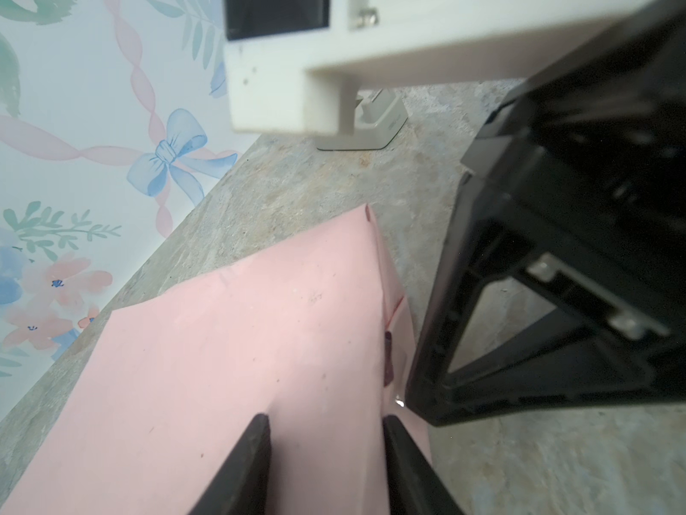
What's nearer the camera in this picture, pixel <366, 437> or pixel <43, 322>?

Pixel <366, 437>.

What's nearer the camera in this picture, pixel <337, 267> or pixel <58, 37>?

Pixel <337, 267>.

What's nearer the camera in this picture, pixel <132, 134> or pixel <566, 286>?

Pixel <566, 286>.

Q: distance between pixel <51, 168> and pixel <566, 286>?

~21.9 inches.

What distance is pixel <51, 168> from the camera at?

~14.8 inches.

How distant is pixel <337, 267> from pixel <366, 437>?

~2.4 inches.

